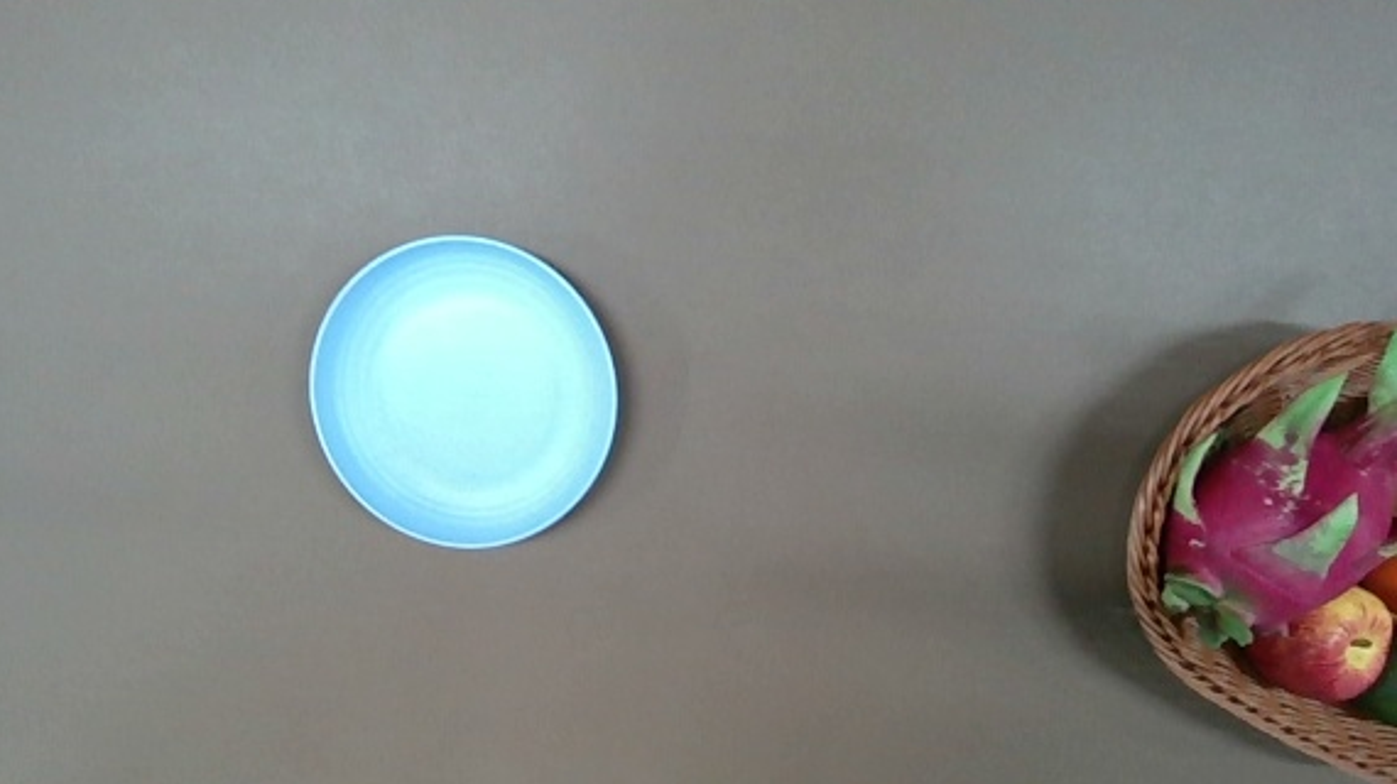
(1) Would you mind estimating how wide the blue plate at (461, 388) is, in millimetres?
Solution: roughly 198 mm
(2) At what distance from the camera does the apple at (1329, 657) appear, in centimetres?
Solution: roughly 54.5 cm
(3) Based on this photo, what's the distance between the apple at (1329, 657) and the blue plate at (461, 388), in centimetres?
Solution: roughly 54.4 cm
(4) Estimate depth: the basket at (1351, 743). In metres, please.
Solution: roughly 0.593 m
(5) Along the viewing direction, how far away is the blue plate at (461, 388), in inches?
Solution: roughly 24.2 in
